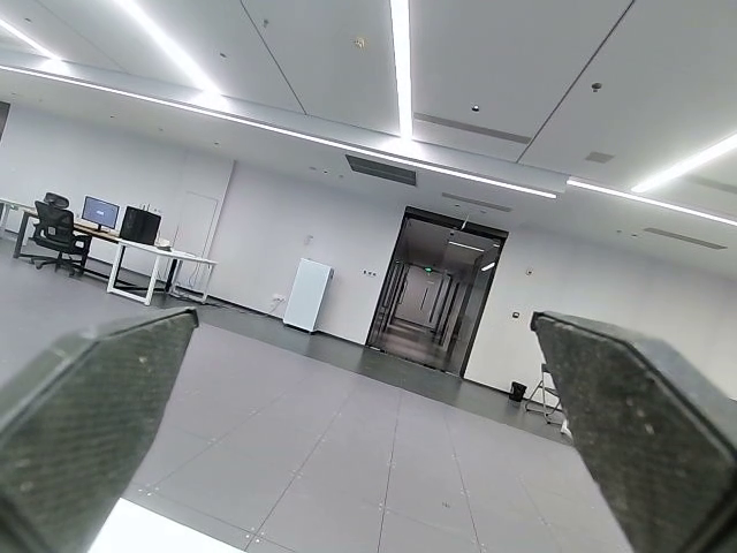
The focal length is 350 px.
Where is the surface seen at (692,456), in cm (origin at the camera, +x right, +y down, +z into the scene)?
(4.8, 2.4, 5.1)

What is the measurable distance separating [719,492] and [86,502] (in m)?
0.10

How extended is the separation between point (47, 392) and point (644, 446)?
3.77 inches

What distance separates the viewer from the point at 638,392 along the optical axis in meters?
0.06

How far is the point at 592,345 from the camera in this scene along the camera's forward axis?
0.07 meters

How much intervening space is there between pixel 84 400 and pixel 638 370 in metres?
0.09

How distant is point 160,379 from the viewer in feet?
0.27

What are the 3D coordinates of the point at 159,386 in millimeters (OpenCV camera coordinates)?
(-48, 21, 81)

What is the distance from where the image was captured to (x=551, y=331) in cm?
8.6

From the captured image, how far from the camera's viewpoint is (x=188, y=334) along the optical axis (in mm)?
95

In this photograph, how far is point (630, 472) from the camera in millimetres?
63

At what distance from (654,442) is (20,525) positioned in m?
0.10

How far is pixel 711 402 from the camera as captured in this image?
53mm

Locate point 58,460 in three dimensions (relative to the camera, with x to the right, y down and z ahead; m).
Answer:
(-0.047, 0.025, 0.053)

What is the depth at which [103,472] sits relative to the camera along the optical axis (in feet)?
0.21

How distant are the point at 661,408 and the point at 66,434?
95 mm

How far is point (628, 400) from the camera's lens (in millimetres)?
63

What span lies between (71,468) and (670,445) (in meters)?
0.10
